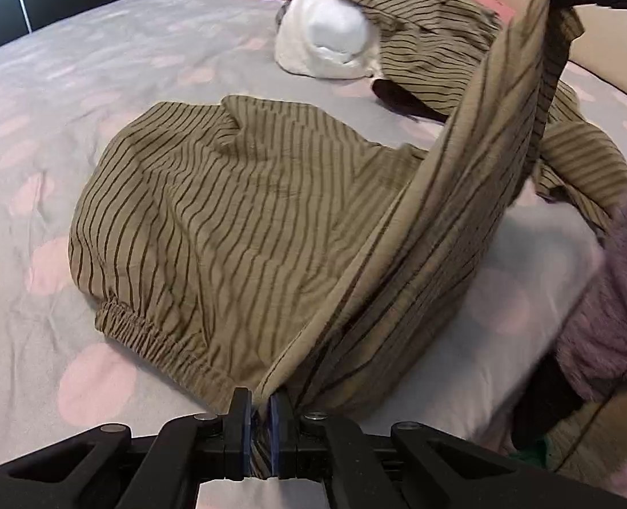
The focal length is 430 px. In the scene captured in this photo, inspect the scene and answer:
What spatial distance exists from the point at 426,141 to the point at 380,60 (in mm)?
158

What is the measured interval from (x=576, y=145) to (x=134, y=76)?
0.704 meters

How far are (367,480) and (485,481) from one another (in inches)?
0.86

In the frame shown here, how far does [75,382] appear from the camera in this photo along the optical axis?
0.899ft

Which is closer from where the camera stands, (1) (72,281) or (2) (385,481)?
(2) (385,481)

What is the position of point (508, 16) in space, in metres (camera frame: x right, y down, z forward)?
(0.498, -0.599, 0.861)

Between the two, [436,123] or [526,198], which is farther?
[436,123]

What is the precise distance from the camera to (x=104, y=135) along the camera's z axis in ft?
1.717

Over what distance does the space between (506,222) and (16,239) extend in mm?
520

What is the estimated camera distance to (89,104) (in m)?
0.605

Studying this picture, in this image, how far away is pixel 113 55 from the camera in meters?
0.785

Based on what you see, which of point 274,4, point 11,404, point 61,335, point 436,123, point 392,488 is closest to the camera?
point 392,488

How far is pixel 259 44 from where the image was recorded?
764mm

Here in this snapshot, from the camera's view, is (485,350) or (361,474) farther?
(485,350)

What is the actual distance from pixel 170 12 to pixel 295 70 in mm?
674

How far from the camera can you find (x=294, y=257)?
0.330m

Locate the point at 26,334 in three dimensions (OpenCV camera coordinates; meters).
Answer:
(-0.243, 0.064, 0.298)

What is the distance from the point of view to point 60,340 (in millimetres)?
296

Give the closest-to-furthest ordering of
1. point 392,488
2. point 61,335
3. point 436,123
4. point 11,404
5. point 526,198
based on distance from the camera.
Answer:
point 392,488, point 11,404, point 61,335, point 526,198, point 436,123

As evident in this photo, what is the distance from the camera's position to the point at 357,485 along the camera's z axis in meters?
0.067

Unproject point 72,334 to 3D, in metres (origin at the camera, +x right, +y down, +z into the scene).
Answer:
(-0.194, 0.062, 0.301)

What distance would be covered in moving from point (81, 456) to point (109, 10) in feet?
5.199

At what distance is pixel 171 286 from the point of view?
0.301m
